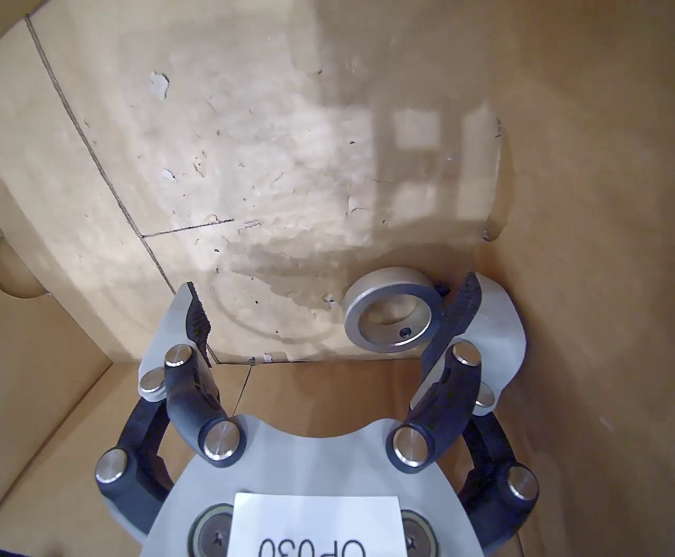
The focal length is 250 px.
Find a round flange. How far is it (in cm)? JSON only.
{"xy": [378, 285], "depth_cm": 13.4}
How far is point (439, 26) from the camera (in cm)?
8.4
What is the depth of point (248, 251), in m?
0.14
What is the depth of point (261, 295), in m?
0.16
